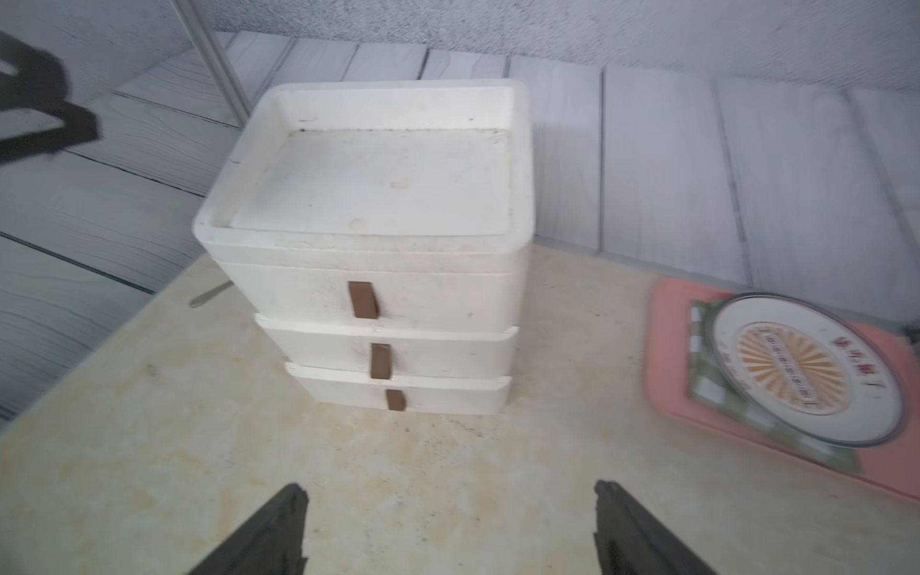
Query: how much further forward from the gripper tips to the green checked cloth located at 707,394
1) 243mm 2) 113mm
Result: 1
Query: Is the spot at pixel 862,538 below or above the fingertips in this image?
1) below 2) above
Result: 1
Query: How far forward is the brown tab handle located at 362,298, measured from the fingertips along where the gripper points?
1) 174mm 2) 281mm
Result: 1
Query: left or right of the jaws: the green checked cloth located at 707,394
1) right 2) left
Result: 1
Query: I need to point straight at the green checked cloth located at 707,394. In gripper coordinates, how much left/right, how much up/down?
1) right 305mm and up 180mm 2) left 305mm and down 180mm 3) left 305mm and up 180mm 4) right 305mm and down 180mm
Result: 4
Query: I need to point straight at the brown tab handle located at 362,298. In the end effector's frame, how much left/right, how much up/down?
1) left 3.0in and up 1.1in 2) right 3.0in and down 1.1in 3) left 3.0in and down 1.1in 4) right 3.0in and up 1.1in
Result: 3
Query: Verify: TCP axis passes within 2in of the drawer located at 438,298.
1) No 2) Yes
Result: 2
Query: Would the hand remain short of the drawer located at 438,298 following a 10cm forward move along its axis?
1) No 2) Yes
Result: 2
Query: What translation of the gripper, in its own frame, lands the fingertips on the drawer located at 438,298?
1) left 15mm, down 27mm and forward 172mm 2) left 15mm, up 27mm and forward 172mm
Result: 1
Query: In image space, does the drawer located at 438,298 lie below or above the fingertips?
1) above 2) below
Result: 1
